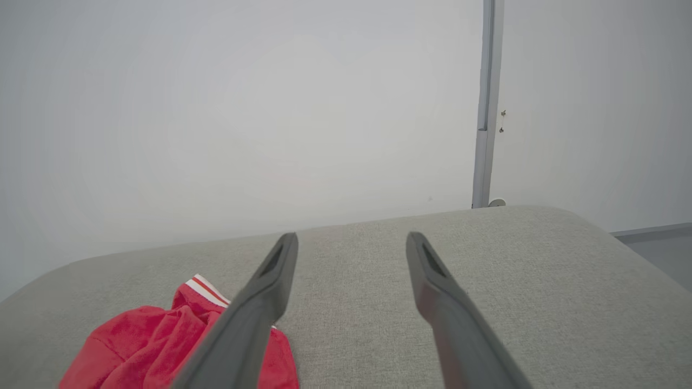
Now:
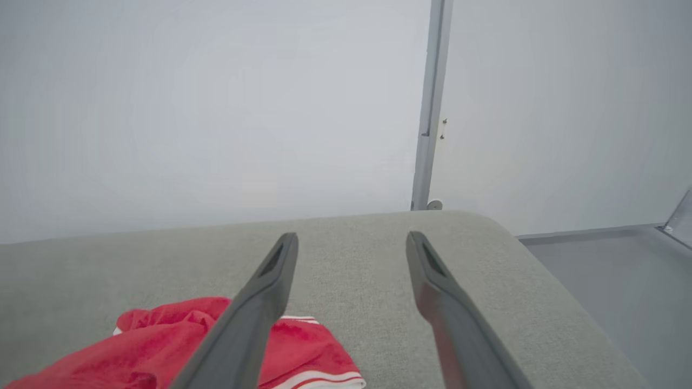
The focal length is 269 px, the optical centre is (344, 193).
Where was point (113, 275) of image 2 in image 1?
[188, 278]
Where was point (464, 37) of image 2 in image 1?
[518, 22]
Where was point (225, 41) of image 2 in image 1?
[280, 55]
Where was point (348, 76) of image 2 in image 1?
[399, 75]
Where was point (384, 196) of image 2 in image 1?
[441, 197]
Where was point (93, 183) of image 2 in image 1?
[166, 198]
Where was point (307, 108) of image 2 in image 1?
[359, 111]
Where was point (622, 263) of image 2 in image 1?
out of view
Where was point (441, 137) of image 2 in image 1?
[500, 130]
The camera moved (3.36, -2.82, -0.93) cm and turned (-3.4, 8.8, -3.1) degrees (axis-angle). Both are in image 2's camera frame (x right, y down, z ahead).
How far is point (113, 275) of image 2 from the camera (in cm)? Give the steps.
In image 1: (188, 278)
Lens distortion: too large to triangulate
Estimated depth ≈ 38.7 cm
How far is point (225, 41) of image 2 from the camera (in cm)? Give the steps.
In image 1: (280, 55)
Lens distortion: small
With the camera's turn undone = (280, 55) rotated by (3.4, -8.8, 3.1) degrees = (240, 22)
Disparity in y = 22 - 41 = -19 px
Pixels from centre = 22 - 193 = -171 px
Depth = (focal length · move down - pixels from centre · move ahead) / disparity = (269 · (-2.82) - (-171) · (-0.93)) / (-19) = (-758.58 - 159.03) / (-19) = -917.61 / (-19) = 48.3 cm
